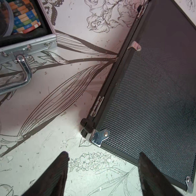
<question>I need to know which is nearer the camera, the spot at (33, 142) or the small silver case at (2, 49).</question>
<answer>the small silver case at (2, 49)</answer>
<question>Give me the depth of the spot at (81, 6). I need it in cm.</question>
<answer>20.9 centimetres</answer>
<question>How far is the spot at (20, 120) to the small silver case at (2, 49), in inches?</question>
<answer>3.5 inches</answer>
